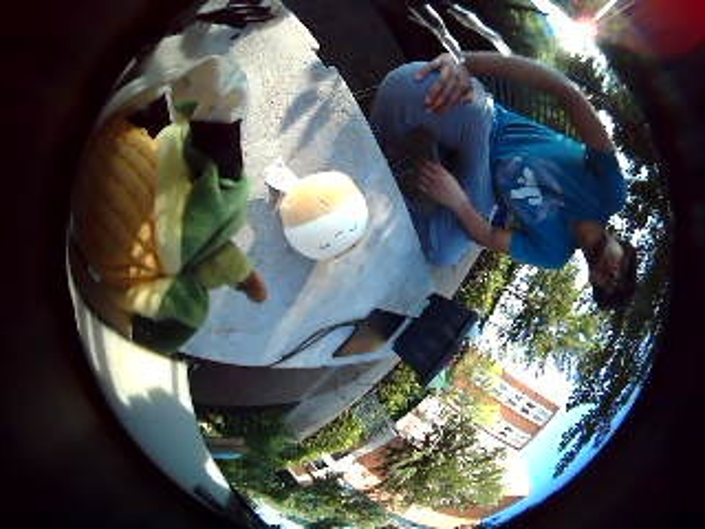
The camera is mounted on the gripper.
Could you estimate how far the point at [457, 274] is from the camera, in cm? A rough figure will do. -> 330 centimeters
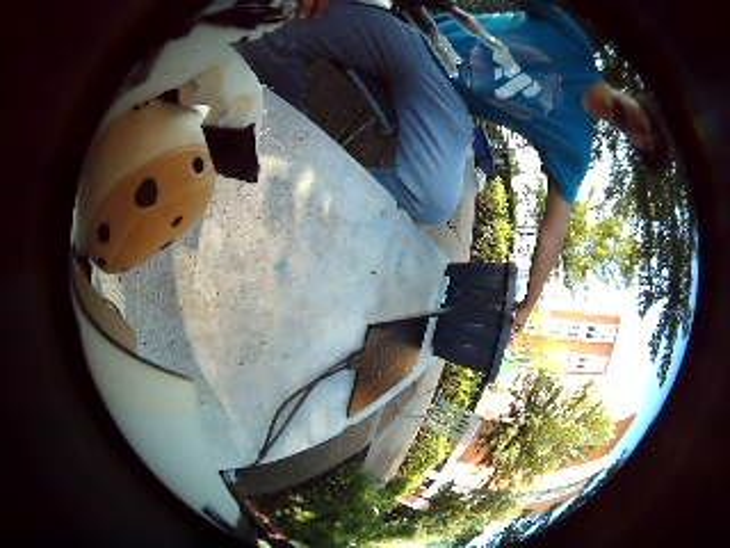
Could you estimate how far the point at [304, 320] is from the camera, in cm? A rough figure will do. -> 21 centimeters
